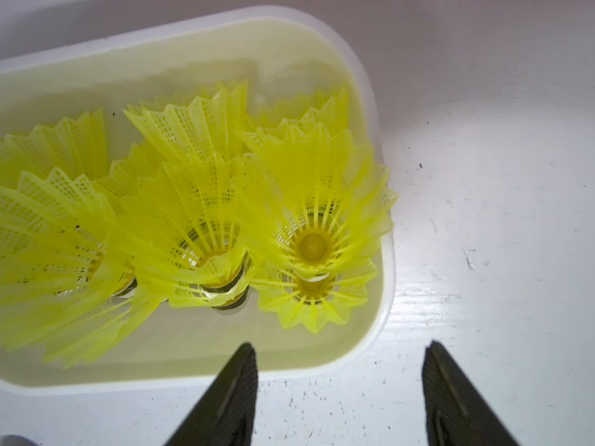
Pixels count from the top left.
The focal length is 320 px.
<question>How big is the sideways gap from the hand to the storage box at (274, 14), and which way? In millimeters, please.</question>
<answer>Seen from the wrist camera, the storage box at (274, 14) is offset from the fingertips by 27 millimetres to the left.</answer>
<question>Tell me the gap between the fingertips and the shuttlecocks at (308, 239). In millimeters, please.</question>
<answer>Right now, the shuttlecocks at (308, 239) is 59 millimetres from the gripper tips.</answer>
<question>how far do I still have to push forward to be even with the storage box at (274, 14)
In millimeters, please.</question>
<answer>The approach depth from the fingertips to the storage box at (274, 14) is about 92 millimetres.</answer>
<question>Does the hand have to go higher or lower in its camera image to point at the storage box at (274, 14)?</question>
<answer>The gripper, to aim squarely at the storage box at (274, 14), must move in the image up.</answer>
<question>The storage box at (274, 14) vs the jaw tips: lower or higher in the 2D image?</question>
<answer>In the 2D image, the storage box at (274, 14) appears higher than the jaw tips.</answer>
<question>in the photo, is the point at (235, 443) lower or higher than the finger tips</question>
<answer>In the photo, the point at (235, 443) appears lower than the finger tips.</answer>
